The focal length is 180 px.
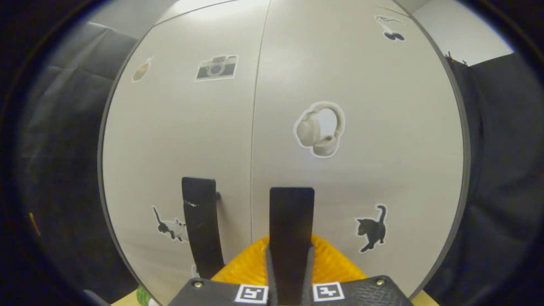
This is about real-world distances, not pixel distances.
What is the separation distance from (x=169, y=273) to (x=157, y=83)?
294mm

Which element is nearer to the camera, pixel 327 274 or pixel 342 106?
pixel 327 274

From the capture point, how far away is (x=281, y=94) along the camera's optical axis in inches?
6.59

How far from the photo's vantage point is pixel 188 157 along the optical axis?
0.171m

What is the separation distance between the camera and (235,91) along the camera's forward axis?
172mm

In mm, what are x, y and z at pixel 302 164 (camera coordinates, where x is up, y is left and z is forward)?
(-12, -28, 160)

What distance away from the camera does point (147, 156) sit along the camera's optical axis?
176 mm

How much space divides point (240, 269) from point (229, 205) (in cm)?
8.3

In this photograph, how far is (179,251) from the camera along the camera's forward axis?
165 mm

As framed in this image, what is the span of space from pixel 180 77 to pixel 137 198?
0.587 ft

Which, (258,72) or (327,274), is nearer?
(327,274)

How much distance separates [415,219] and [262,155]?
7.87 inches

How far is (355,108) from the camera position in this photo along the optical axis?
6.33 inches

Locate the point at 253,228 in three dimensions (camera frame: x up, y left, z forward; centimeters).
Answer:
(-8.3, 1.9, 15.9)

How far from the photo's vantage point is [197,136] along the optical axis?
171 mm

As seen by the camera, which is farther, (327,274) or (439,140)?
(439,140)

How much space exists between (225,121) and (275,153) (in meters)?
0.061

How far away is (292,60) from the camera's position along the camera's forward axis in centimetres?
17.1

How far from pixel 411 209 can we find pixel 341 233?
93 mm

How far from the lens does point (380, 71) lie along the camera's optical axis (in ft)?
0.534

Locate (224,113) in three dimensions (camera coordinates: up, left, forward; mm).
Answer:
(45, 48, 171)
